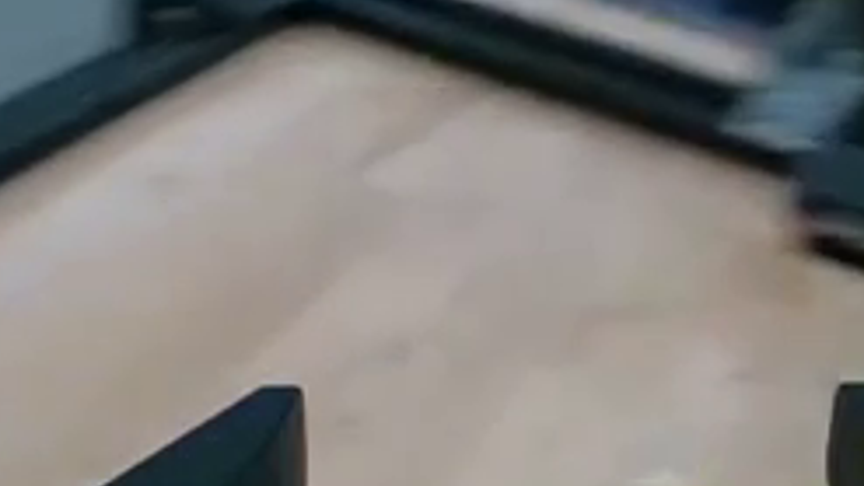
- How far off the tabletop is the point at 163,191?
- ~0.000 m
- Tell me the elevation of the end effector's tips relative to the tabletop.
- ~0.221 m
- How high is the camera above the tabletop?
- ~0.294 m
